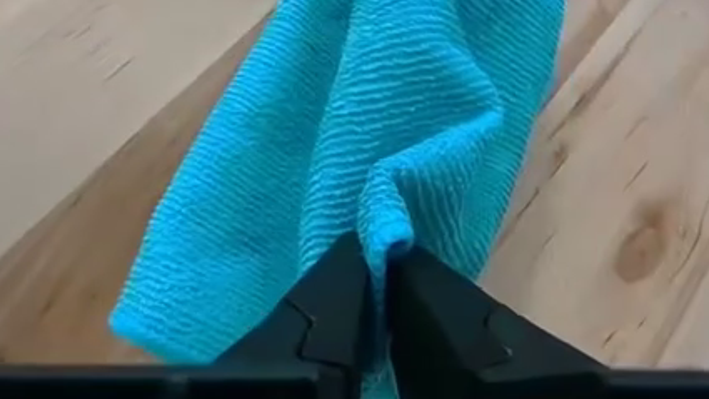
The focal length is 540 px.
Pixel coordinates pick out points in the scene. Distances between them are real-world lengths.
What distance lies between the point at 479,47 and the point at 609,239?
0.323 feet

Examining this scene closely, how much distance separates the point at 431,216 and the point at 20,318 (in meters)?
0.102

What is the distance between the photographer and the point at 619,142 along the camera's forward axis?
20.0cm

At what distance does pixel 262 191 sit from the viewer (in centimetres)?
13.2

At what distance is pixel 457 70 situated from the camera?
0.400 feet

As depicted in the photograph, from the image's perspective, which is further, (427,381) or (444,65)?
(444,65)

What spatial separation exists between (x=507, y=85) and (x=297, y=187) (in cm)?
6.0

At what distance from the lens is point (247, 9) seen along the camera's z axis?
0.154 metres

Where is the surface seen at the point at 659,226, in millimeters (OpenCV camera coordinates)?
(113, 10, 205)

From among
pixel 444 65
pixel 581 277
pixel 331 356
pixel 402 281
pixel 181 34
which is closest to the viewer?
pixel 331 356

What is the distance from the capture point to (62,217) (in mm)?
134

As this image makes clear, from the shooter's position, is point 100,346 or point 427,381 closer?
point 427,381

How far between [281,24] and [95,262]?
0.078 m

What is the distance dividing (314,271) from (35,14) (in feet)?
0.355

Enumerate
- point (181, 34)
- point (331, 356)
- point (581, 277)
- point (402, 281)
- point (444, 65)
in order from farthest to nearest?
point (581, 277), point (181, 34), point (444, 65), point (402, 281), point (331, 356)

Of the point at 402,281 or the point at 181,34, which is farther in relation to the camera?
the point at 181,34

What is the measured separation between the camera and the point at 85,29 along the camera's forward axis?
0.138m

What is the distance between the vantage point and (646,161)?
20.4 cm

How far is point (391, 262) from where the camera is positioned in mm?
92

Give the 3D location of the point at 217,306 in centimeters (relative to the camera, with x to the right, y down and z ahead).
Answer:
(-3.1, 2.4, 12.5)

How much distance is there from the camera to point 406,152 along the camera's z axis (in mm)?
115

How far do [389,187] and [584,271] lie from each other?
0.371 ft

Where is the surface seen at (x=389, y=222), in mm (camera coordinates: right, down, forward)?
(6, 4, 99)
